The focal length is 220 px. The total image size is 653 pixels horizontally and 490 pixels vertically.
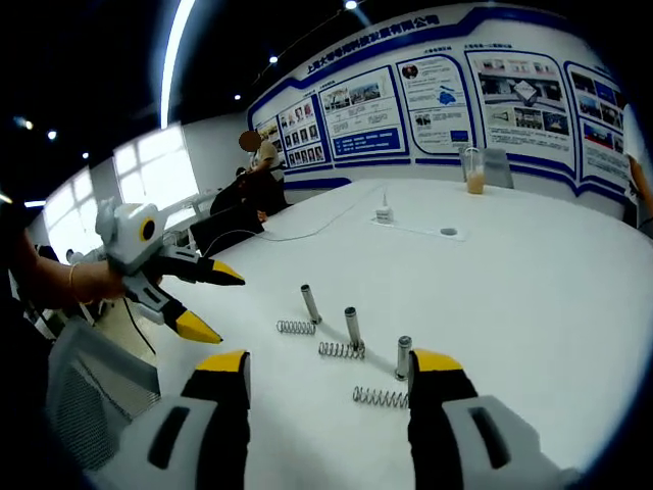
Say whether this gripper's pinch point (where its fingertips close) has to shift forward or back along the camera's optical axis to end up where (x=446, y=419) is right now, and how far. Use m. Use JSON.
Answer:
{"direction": "back", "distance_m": 0.078}

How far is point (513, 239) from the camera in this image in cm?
33.6

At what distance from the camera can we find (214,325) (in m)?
0.30

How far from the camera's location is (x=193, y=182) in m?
3.73

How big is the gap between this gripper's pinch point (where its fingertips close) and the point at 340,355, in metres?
0.11

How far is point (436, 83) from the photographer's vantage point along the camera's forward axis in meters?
1.37

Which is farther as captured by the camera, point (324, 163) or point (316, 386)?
point (324, 163)

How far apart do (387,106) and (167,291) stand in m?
2.47

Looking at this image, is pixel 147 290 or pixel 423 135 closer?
pixel 147 290

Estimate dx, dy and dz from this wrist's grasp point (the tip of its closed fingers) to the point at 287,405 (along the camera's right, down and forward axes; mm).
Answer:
(-47, 91, 46)

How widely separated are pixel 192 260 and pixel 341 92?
2.83 metres

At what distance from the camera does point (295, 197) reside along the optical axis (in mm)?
4088

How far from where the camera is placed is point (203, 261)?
0.797 ft

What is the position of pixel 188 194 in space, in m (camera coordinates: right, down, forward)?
(-3.019, -1.234, 3.727)

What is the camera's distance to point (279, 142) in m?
3.58

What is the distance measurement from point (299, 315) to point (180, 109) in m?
5.07

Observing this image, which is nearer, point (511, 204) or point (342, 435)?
point (342, 435)

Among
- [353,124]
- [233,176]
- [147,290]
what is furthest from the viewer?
[233,176]

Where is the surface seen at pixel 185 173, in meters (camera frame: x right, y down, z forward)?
(-3.065, -1.680, 3.557)

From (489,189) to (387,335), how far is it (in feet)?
2.73

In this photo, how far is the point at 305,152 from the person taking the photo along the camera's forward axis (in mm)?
3222

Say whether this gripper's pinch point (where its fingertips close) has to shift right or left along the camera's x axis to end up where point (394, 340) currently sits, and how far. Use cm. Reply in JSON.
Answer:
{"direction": "right", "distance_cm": 7.0}

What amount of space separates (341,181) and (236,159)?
2.81 meters

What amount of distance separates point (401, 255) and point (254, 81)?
15.255ft

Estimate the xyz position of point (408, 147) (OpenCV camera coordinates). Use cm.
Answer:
(84.6, -113.1, 200.7)

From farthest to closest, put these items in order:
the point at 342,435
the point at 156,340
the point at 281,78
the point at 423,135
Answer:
1. the point at 281,78
2. the point at 423,135
3. the point at 156,340
4. the point at 342,435

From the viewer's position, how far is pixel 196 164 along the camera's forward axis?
12.045 feet
